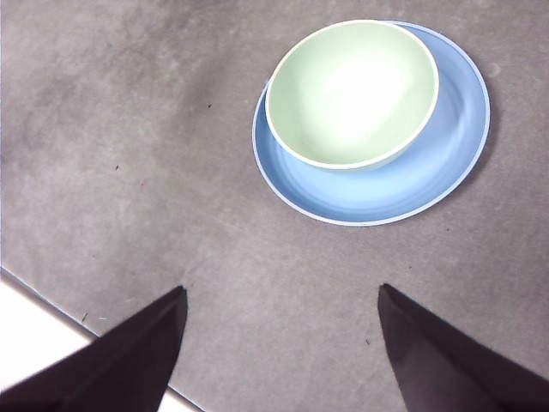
Q1. Side of the bowl at <352, 89> with respect to the end effector: left or right? Tell me briefly.
A1. Should be right.

Q2. Tell me whether the jaws would still fall short of the bowl at <352, 89> once pushed 12 centimetres along their axis. Answer yes or no.
A2. yes

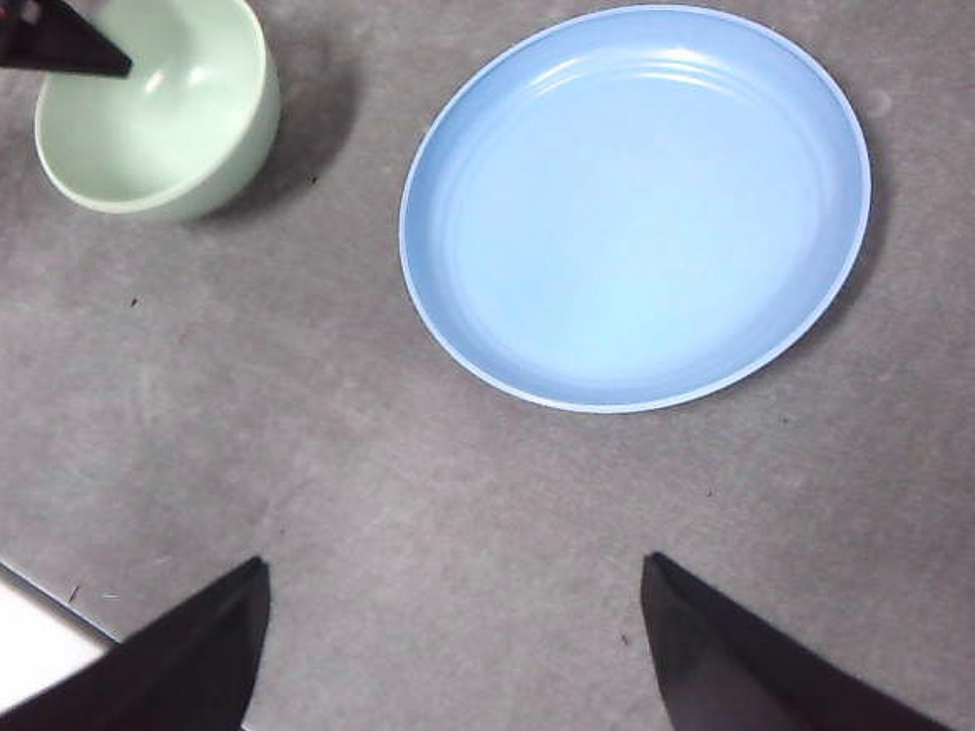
Q3. Side of the bowl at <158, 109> with respect to the end effector: left or right? Tell me briefly.
A3. Should be left.

Q4. Tell me whether the jaws would still fall short of the plate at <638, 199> once pushed 35 centimetres along their axis. Answer yes or no.
A4. no

